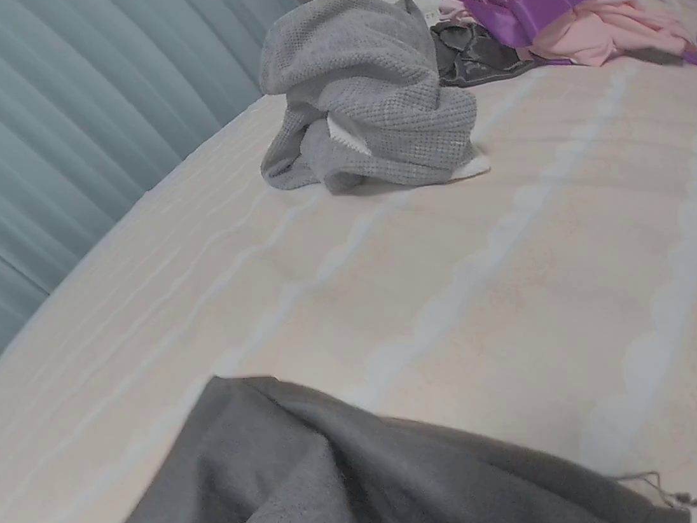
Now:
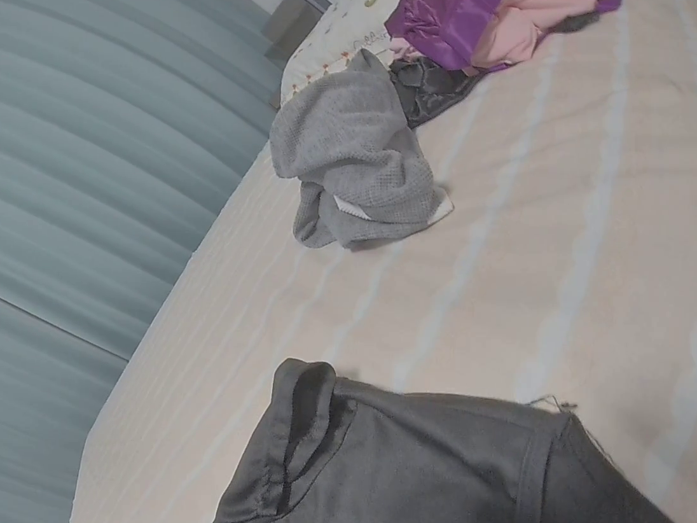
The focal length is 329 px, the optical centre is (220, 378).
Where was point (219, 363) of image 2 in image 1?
[128, 309]
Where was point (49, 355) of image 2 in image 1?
out of view
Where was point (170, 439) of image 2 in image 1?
[52, 392]
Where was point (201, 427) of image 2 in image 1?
[85, 386]
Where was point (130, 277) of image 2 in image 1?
[74, 205]
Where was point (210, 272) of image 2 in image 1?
[156, 211]
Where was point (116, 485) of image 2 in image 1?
out of view
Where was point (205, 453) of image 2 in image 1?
[79, 420]
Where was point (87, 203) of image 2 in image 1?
[49, 114]
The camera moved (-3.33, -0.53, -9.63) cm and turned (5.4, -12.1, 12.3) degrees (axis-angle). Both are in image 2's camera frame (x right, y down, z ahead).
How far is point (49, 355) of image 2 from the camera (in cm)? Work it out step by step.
Same point in image 1: out of view, so can't triangulate
Depth ≈ 147.0 cm
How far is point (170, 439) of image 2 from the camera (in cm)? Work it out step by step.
Same point in image 1: (52, 392)
Lens distortion: too large to triangulate
Depth ≈ 50.6 cm
